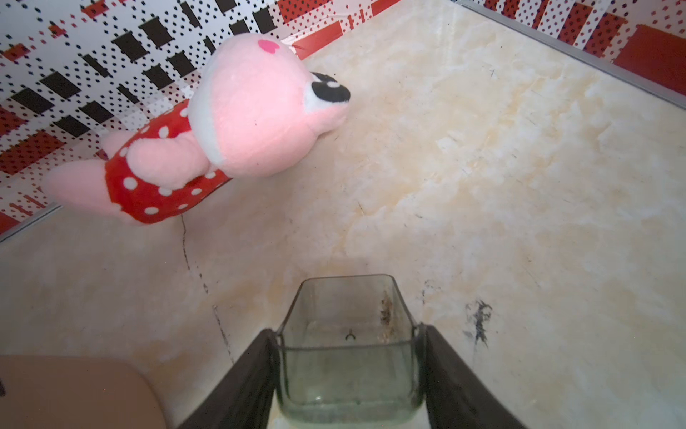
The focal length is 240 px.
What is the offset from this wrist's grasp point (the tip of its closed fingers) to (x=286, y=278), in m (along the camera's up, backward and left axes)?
(0.005, -0.081, 0.043)

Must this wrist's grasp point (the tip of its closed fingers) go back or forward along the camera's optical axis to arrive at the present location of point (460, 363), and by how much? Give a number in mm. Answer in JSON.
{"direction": "back", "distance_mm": 18}

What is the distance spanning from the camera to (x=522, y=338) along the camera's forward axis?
13.2cm

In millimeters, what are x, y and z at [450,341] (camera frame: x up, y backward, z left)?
(-70, -138, -60)

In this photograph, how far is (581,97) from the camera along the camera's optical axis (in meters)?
0.19

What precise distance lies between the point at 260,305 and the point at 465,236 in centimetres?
14.9

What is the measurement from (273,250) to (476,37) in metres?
0.28

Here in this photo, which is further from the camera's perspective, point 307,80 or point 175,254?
point 175,254

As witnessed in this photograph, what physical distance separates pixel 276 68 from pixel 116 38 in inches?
8.78

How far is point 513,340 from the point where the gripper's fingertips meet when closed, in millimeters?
101

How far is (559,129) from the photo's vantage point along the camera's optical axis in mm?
182

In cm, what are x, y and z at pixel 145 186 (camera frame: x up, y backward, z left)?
(1.6, -16.7, 13.9)

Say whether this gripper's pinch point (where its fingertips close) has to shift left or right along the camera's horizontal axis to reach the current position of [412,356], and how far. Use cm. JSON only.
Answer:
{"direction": "right", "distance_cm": 2.0}

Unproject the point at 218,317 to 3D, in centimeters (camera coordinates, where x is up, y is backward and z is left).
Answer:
(-7.2, -17.3, 9.2)

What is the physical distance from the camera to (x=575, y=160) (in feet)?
0.56

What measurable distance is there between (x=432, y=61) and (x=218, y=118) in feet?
0.70

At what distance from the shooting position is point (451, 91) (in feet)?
0.73

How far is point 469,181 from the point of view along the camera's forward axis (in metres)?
0.18

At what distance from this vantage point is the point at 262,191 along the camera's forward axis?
0.22 metres

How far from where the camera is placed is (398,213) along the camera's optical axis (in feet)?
0.59

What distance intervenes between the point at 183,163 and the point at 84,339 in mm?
162

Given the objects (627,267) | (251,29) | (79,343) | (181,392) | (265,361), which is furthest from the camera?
(251,29)

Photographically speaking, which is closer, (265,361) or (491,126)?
(265,361)

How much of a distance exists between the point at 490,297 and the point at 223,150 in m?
0.18

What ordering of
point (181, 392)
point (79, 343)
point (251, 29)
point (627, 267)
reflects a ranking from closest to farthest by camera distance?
point (627, 267), point (181, 392), point (79, 343), point (251, 29)

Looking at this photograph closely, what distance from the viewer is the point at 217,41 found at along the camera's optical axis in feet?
0.94

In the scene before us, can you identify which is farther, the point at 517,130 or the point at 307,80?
the point at 517,130
